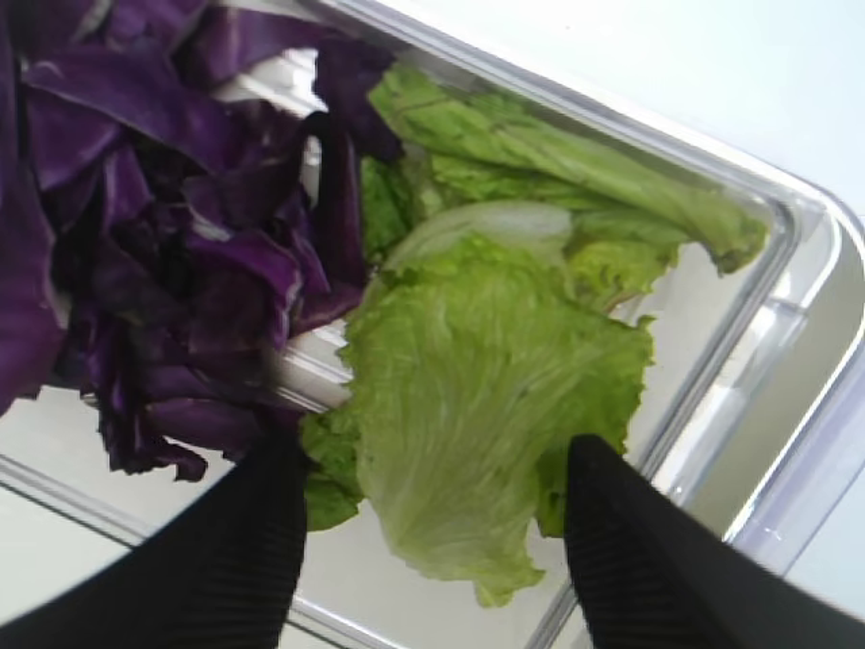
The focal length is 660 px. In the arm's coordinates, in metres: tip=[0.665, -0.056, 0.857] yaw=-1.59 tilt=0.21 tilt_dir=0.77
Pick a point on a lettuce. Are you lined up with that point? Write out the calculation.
Lettuce: pixel (487, 392)
Where the gripper would land: (452, 424)
Offset right in the image ≈ 0.007 m
Offset up in the image ≈ 0.008 m
Image right, in the arm's axes = (cos(yaw), sin(yaw)) = (cos(-1.59), sin(-1.59)) = (-0.019, -1.000)
Image up, in the arm's axes = (-sin(yaw), cos(yaw)) = (1.000, -0.019)
Move = offset right × image right + offset up × image up = 0.007 × (-0.019, -1.000) + 0.008 × (1.000, -0.019) = (0.008, -0.007) m
Goal = tip + move = (0.665, -0.056) + (0.008, -0.007) = (0.673, -0.063) m
Distance to move = √(0.008² + (-0.007)²) = 0.011 m
Lined up (within 0.02 m)? 0.011 < 0.02, so yes
